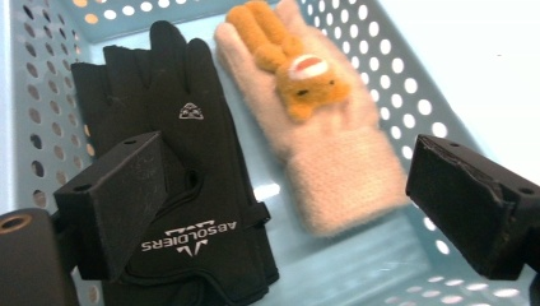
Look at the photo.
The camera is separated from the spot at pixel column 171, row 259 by 14 cm.
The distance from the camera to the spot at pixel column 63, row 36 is 20 cm.
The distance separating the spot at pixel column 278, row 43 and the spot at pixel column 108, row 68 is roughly 12 cm.
